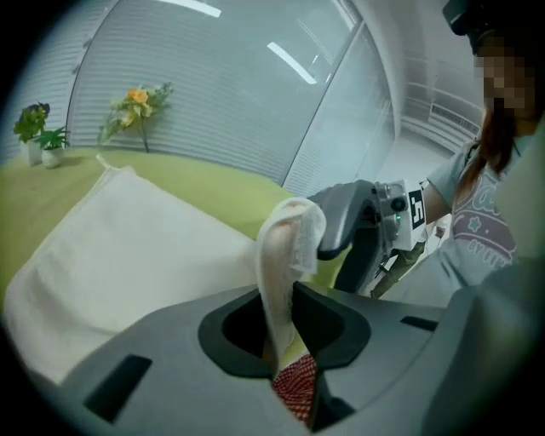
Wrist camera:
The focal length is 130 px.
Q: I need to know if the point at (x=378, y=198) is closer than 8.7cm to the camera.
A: No.
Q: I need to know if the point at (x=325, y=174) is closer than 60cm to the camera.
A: No.
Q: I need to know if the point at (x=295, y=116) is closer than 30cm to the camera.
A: No.
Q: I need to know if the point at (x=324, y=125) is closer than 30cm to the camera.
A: No.
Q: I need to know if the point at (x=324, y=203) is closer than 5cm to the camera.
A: No.
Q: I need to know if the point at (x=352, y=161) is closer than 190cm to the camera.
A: Yes.
